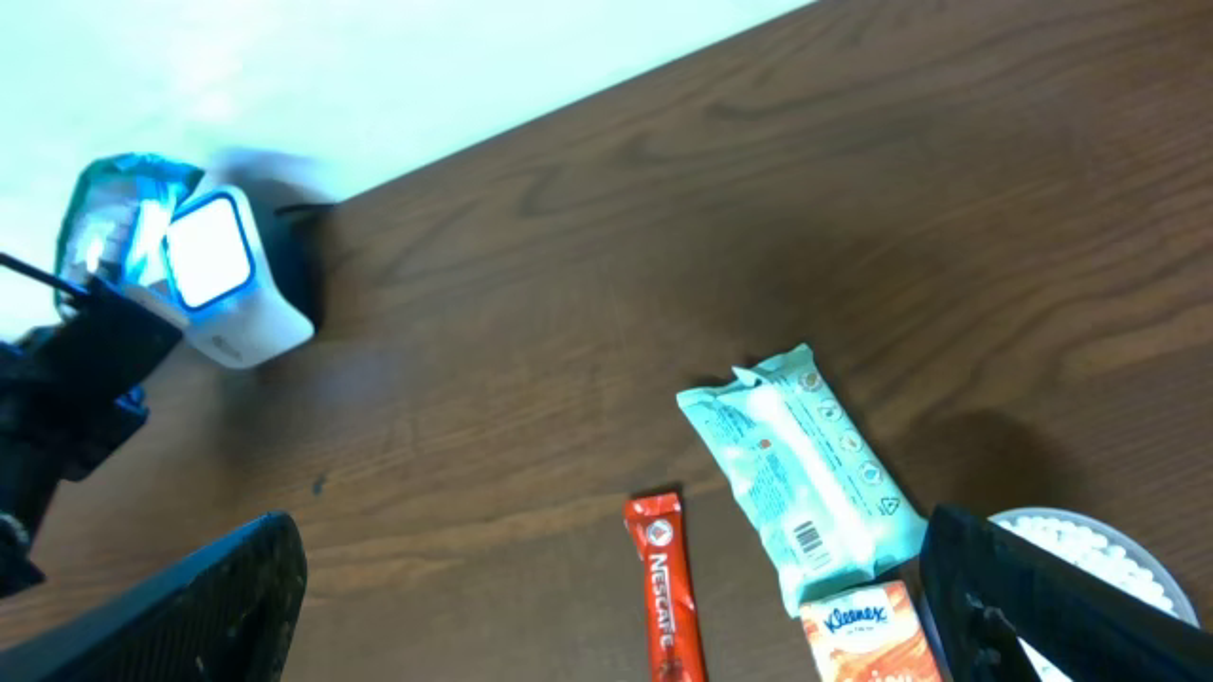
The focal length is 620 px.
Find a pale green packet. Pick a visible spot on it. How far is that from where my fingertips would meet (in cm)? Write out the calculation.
Where the fingertips would meet: at (599, 564), depth: about 9.5 cm
Pale green packet: at (836, 520), depth: about 32.0 cm
Ahead = object depth - fingertip depth = 32.0 - 9.5 = 22.5 cm
Right of the fingertips: about 12.3 cm
Down from the fingertips: about 6.0 cm
Distance = sqrt(ahead^2 + right^2 + down^2) = sqrt(22.5^2 + 12.3^2 + 6.0^2) = 26.3 cm
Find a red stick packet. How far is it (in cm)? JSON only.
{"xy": [651, 512], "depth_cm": 36.6}
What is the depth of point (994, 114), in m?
0.409
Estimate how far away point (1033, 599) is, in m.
0.071
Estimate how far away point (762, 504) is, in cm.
33.6
